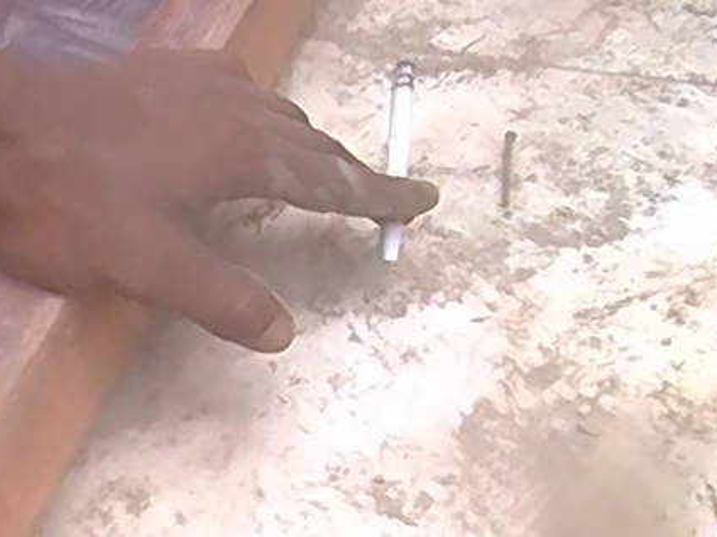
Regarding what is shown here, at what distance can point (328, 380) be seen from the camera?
1.241 feet

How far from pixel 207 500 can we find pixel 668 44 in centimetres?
33.8

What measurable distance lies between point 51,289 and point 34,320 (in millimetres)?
11

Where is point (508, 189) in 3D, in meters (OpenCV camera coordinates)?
(0.069, -0.036, 0.445)

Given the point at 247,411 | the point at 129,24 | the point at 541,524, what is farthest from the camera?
the point at 129,24

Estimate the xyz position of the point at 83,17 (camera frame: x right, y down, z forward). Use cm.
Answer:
(-14.2, -13.0, 51.1)

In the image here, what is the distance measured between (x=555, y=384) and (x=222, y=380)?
129 mm

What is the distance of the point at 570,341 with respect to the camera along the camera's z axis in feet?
1.26

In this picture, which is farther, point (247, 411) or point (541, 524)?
point (247, 411)

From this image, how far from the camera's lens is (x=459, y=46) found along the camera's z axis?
0.52 metres

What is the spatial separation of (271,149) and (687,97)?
9.57 inches

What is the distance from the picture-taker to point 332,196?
1.155 feet

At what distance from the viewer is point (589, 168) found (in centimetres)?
45.2

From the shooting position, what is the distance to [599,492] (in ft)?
1.12

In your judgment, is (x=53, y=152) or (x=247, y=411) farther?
(x=247, y=411)

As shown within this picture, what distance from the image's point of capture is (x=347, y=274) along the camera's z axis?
0.41 m

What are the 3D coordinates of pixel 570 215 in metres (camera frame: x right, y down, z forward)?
(0.095, -0.024, 0.434)

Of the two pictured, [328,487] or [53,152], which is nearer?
[53,152]

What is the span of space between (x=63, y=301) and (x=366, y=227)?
0.15m

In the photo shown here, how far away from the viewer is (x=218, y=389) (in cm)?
37.7

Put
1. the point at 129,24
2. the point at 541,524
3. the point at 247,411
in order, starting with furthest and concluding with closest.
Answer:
the point at 129,24 > the point at 247,411 > the point at 541,524

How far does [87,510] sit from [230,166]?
0.428ft

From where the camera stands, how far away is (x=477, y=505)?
1.113ft
